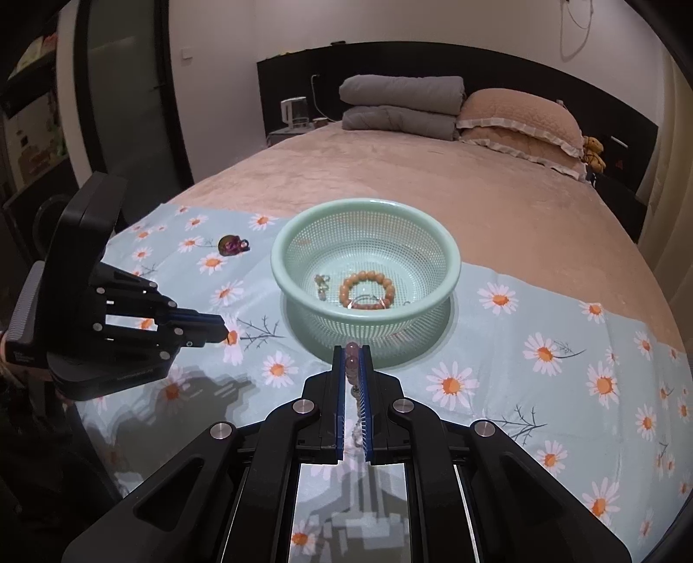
Q1. I'd like the distance from the camera to the point at 396,319. (in mm)
A1. That's 217 mm.

Q2. camera to the point at 339,178 longer than camera to the point at 566,379?
A2. yep

Q3. distance from camera to the point at 244,182? (in mm)
A3. It's roughly 690 mm from the lens.

Q4. the point at 533,179 or the point at 501,105 nearer to camera
A4. The point at 533,179, it seems.

Q5. What's the camera depth reading for the point at 394,438? (in mm)
A5. Roughly 66 mm.

Q6. If I drew a straight line from the point at 339,178 to the point at 244,182, how long would it be? (in mm)
A6. Approximately 285 mm.

